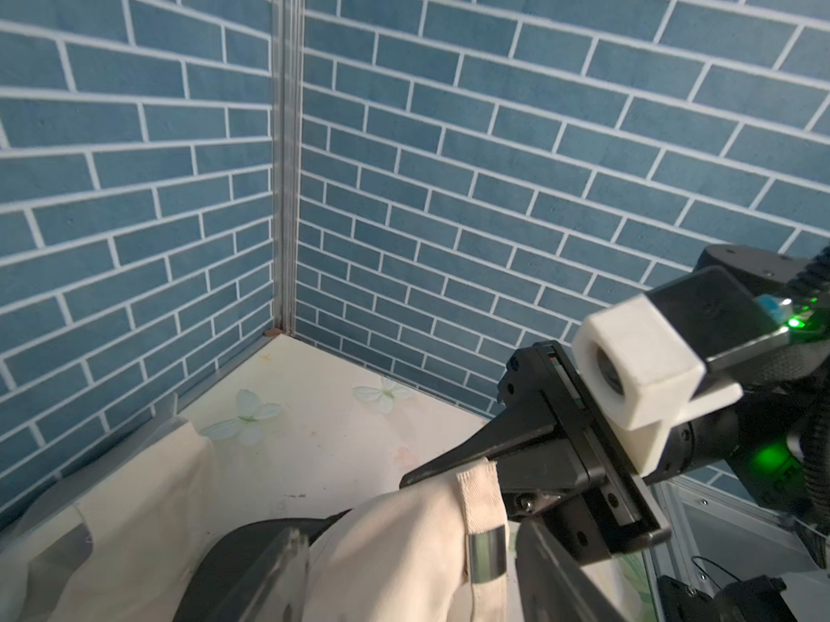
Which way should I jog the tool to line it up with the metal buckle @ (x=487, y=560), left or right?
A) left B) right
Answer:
B
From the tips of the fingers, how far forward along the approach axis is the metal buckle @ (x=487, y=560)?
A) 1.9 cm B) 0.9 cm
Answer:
A
